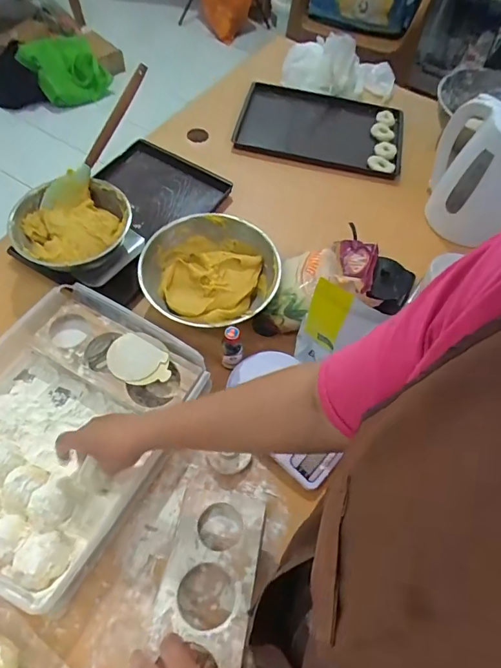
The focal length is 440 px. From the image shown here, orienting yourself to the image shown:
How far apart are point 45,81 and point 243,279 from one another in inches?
81.28

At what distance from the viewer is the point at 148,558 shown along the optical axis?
1.826 ft

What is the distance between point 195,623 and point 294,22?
84.92 inches

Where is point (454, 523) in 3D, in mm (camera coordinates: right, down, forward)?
(95, 88, 203)

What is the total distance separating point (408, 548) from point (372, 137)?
101.4 cm

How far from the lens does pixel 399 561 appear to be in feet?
0.716

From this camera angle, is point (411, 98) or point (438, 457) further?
point (411, 98)

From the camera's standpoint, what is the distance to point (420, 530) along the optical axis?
21.4 cm

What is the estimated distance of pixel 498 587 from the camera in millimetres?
181

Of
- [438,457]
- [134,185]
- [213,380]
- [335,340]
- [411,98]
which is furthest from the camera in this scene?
[411,98]

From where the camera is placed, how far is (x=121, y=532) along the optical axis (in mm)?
570

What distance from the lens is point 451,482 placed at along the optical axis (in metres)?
0.209

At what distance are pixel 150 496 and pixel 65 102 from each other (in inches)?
86.67

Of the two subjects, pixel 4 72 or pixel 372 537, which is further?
pixel 4 72

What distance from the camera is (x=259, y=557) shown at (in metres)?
0.556

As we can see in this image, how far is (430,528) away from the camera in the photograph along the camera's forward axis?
21.0 centimetres

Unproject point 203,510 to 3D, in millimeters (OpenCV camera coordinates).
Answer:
(-62, 234, 579)

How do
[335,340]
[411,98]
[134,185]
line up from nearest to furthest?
[335,340] → [134,185] → [411,98]

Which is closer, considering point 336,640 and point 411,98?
point 336,640

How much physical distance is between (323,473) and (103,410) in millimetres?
328

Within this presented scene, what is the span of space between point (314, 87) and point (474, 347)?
3.689 feet

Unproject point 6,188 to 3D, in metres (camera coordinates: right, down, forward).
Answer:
(-1.022, -0.609, 1.828)

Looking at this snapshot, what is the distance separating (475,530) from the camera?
0.195m
